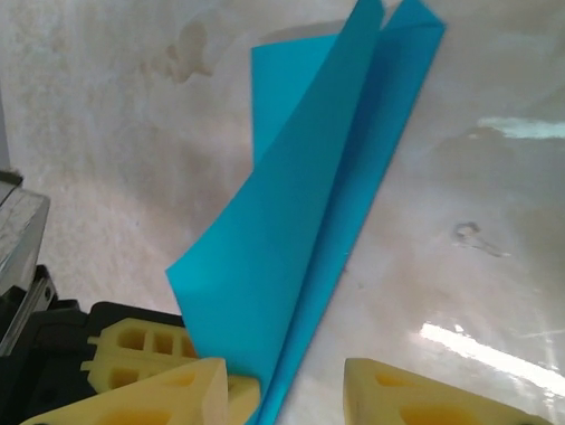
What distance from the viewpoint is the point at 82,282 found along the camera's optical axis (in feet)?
1.341

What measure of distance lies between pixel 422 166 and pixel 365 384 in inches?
2.85

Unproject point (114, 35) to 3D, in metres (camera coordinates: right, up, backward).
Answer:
(-0.107, 0.112, -0.277)

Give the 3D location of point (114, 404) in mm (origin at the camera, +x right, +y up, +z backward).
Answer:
(-27, -31, -70)

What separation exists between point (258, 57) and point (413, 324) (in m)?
0.115

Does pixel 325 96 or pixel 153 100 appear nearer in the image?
pixel 325 96

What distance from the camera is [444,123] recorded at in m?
0.121

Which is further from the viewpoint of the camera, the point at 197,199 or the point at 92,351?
the point at 197,199

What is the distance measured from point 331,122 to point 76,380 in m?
0.119

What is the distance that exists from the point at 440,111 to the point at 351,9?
0.046 metres

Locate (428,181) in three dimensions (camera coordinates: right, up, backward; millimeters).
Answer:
(42, 9, -127)

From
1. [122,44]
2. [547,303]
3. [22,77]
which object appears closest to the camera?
[547,303]

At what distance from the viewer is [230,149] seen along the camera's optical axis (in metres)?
0.199

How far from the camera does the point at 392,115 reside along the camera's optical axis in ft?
0.432

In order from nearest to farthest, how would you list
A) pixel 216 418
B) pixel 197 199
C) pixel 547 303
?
pixel 216 418 < pixel 547 303 < pixel 197 199

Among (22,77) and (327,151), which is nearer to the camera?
(327,151)

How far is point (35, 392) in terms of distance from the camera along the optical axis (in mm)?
144

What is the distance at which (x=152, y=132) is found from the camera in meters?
0.255

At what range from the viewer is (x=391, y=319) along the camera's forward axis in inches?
5.65

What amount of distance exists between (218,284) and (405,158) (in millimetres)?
70

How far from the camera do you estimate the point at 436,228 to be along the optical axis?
0.417 feet

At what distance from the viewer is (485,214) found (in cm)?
11.6

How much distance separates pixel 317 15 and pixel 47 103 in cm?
35.8
